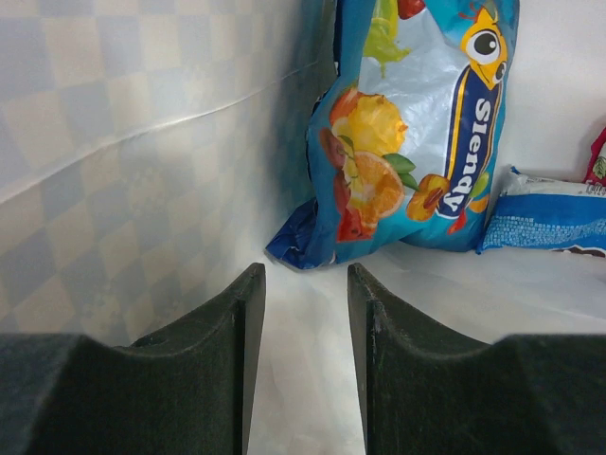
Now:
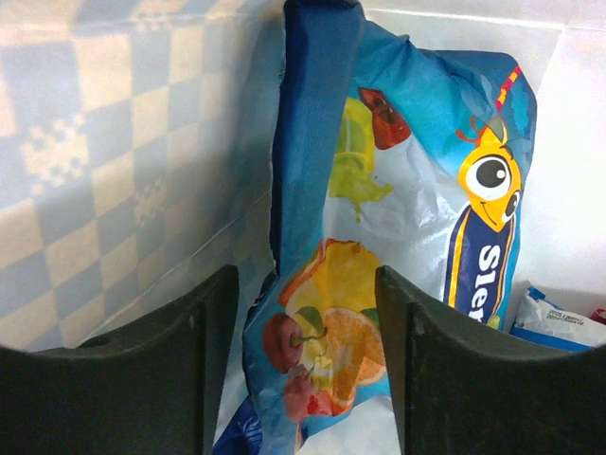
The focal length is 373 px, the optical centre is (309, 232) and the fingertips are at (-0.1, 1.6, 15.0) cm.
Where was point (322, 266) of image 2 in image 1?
[354, 112]
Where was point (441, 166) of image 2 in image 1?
[447, 37]
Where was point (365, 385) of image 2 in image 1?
[384, 217]
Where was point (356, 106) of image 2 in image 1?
out of view
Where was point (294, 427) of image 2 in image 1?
[338, 216]
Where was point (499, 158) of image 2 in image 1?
[491, 32]
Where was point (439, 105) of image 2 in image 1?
out of view
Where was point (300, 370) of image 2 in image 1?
[342, 176]
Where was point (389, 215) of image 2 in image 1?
[408, 72]
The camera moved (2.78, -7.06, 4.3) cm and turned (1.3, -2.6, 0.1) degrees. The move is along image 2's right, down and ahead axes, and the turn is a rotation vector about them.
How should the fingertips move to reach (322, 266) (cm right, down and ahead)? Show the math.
Match in image 1: (354, 112)
Lens distortion: small
With the camera's turn undone = (354, 112) rotated by (-1.3, 2.6, -0.1) degrees = (371, 120)
Shift in y = 120 - 266 = -146 px
Pixels from centre = 120 - 232 = -112 px
Depth = (focal length * move down - pixels from centre * move ahead) / shift = (373 * (-7.06) - (-112) * 4.3) / (-146) = (-2633.38 - (-481.6)) / (-146) = -2151.78 / (-146) = 14.7 cm
Right of the camera = (x - centre x) * depth / focal length = (322 - 309) * 14.7 / 373 = 0.5 cm
Down from the camera = (y - centre y) * depth / focal length = (266 - 232) * 14.7 / 373 = 1.3 cm
From the fingertips = (right, down, depth) - fingertips = (0.5, 1.3, 14.7) - (-0.1, 1.6, 15.0) = (0.6, -0.3, -0.3) cm
Between the fingers? yes
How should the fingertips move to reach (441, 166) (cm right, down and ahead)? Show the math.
Match in image 1: (447, 37)
Lens distortion: small
With the camera's turn undone = (447, 37) rotated by (-1.3, 2.6, -0.1) degrees = (465, 44)
Shift in y = 44 - 166 = -122 px
Pixels from centre = 44 - 232 = -188 px
Depth = (focal length * move down - pixels from centre * move ahead) / shift = (373 * (-7.06) - (-188) * 4.3) / (-122) = (-2633.38 - (-808.4)) / (-122) = -1824.98 / (-122) = 15.0 cm
Right of the camera = (x - centre x) * depth / focal length = (441 - 309) * 15.0 / 373 = 5.3 cm
Down from the camera = (y - centre y) * depth / focal length = (166 - 232) * 15.0 / 373 = -2.7 cm
From the fingertips = (right, down, depth) - fingertips = (5.3, -2.7, 15.0) - (-0.1, 1.6, 15.0) = (5.4, -4.3, 0.0) cm
Between the fingers? no
